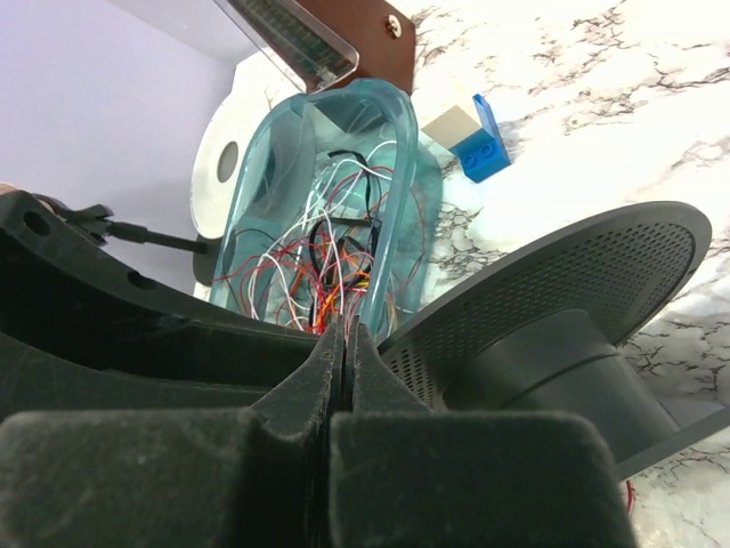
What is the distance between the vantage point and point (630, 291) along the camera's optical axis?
0.586 ft

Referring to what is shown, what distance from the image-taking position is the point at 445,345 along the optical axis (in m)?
0.161

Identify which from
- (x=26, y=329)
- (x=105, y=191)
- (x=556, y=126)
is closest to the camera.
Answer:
(x=26, y=329)

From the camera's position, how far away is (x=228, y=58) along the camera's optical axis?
76.1 centimetres

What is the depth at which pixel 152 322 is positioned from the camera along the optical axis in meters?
0.138

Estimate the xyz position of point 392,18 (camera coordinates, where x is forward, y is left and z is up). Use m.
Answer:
(0.430, -0.024, 0.249)

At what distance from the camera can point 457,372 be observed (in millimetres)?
181

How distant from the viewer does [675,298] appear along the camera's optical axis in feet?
0.853

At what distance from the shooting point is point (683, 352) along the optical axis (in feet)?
0.833

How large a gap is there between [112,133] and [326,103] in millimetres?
420

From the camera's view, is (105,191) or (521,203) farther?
(105,191)

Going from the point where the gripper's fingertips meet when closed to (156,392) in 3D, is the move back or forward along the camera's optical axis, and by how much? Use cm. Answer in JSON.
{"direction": "back", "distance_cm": 3.2}

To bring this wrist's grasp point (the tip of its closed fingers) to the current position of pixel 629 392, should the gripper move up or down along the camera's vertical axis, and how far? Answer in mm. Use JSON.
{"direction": "down", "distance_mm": 24}

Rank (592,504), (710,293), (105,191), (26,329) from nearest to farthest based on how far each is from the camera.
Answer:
(592,504)
(26,329)
(710,293)
(105,191)

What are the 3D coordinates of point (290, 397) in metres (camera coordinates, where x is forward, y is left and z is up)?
(0.087, 0.015, -0.024)

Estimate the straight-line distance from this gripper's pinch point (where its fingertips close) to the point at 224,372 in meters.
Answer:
0.047

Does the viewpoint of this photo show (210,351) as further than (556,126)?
No

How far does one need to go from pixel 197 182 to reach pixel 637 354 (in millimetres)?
559

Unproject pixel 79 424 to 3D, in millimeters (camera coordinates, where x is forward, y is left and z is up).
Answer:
(34, 22, -11)

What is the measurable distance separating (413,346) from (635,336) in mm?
188

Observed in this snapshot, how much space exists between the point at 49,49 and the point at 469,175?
618 mm

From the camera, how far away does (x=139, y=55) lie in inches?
26.96

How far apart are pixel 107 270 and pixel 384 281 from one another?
20.3 cm

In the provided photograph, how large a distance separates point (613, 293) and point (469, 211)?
20.9 cm

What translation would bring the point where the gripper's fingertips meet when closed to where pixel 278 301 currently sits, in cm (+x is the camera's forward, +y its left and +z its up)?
(37.3, 9.8, -1.0)

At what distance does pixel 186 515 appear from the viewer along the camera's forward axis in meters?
0.030

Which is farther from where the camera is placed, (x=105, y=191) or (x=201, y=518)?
(x=105, y=191)
